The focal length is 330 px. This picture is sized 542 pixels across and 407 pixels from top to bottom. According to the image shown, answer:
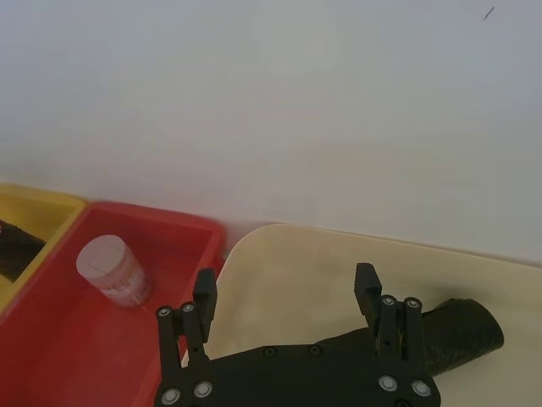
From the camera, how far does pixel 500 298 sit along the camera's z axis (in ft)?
1.01

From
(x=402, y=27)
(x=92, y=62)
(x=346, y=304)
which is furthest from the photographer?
(x=346, y=304)

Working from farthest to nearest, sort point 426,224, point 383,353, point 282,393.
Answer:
point 426,224 → point 383,353 → point 282,393

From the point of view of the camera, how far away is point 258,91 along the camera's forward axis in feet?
0.73

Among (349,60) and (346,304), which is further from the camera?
(346,304)

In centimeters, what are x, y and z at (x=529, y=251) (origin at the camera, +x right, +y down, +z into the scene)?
(21.2, 4.0, 27.2)

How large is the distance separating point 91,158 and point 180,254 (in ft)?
0.48

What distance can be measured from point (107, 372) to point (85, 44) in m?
0.31

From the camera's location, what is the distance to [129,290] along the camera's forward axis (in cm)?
35.3

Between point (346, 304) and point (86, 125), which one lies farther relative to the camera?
point (346, 304)

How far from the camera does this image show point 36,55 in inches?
9.96

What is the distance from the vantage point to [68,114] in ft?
0.98

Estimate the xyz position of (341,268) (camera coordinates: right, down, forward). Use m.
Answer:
(0.073, 0.069, 0.352)

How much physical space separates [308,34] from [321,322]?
0.903 feet

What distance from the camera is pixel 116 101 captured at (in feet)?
0.88

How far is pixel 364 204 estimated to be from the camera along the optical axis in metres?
0.28

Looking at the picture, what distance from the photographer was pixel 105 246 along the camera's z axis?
336mm

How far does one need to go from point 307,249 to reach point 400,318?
0.20m

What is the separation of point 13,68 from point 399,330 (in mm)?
338

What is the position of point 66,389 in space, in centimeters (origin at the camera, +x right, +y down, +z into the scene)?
(-20.7, 18.7, 33.1)

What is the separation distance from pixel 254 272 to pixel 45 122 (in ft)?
0.84

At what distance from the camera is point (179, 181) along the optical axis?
1.087ft

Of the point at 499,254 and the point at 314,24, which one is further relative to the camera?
the point at 499,254
